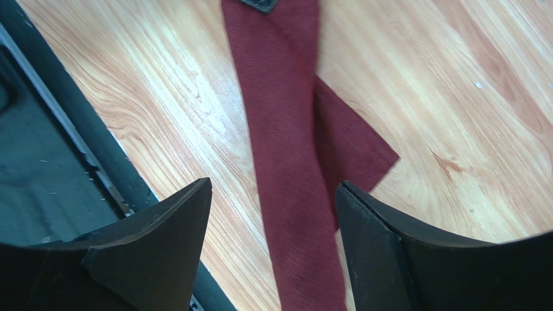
In this picture, how far from the camera is the strip located at (286, 130)?
A: 12 cm B: 18 cm C: 8 cm D: 5 cm
B: 18 cm
In this picture, how far from the camera is the spot at (266, 101)?
A: 8 cm B: 18 cm C: 12 cm
B: 18 cm
In this picture, how far from the camera is the spot at (417, 26)?
A: 38 cm B: 145 cm C: 20 cm D: 74 cm
C: 20 cm
In this picture, how far from the camera is the spot at (452, 137)?
A: 13 cm B: 20 cm
B: 20 cm
